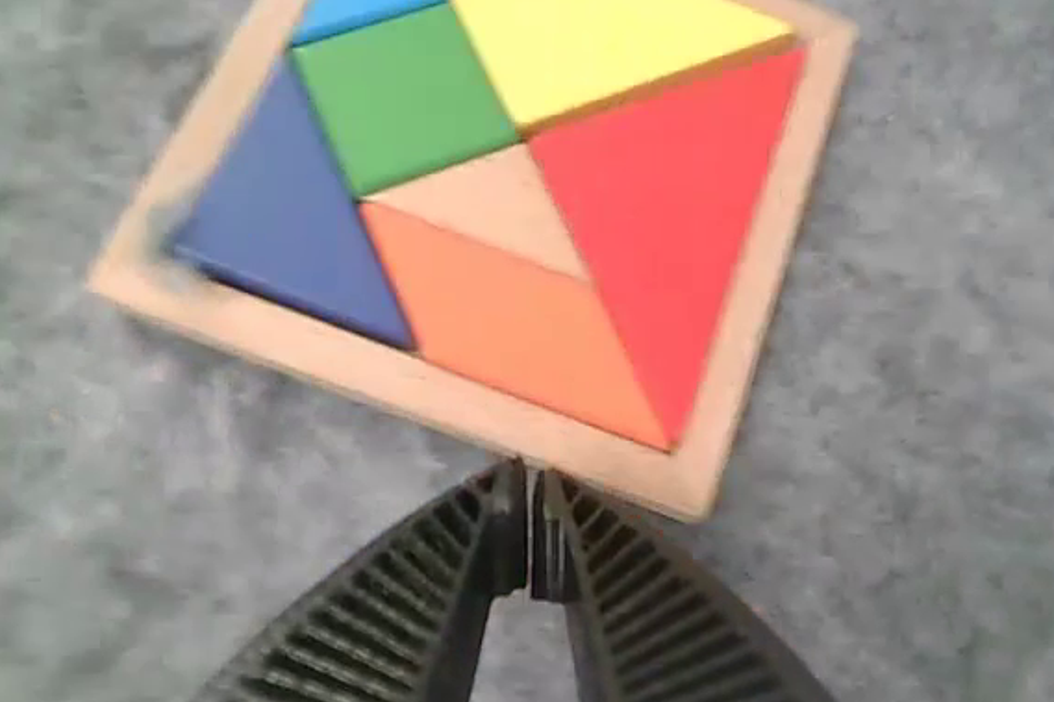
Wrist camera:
Moving the red triangle located at <654, 180> over to the green square located at <408, 106> requires a horizontal shift in the frame to the left.
the location of the big yellow triangle located at <571, 23> relative to the green square located at <408, 106>, in camera left/right, up/down, forward/back: 3.4 cm to the right, 2.1 cm up and 1.0 cm forward
Vertical direction of the red triangle located at <654, 180> from the big yellow triangle located at <571, 23> in the frame: down
